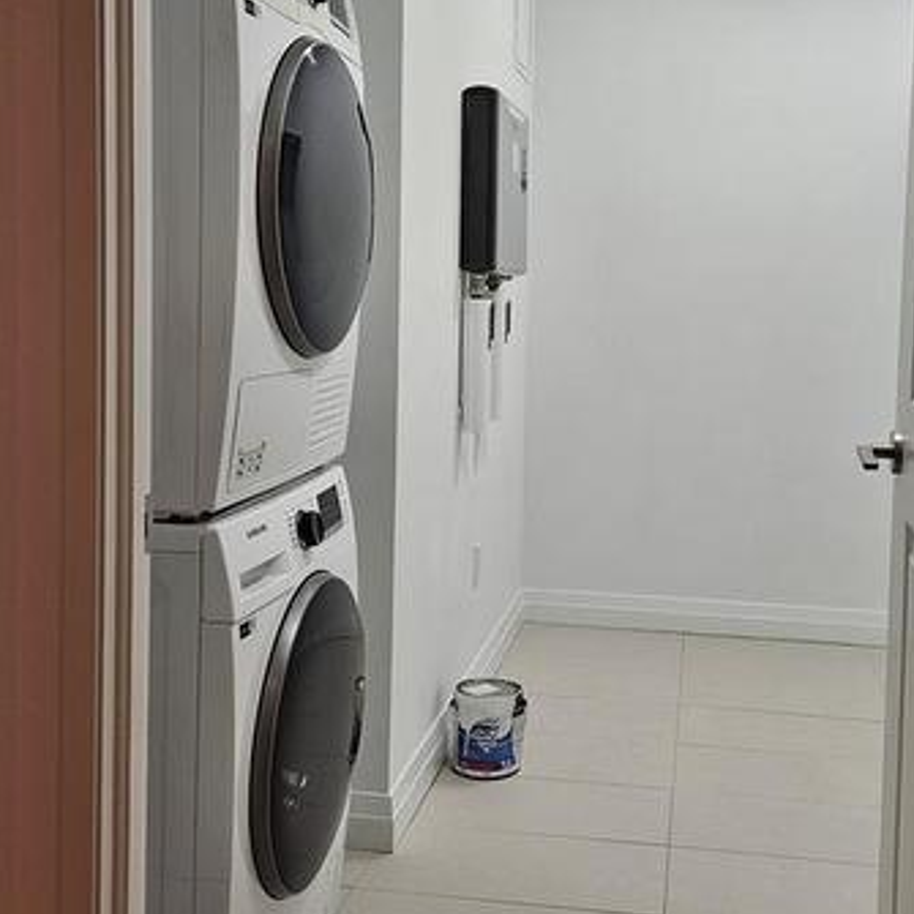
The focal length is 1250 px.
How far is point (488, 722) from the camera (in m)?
3.160
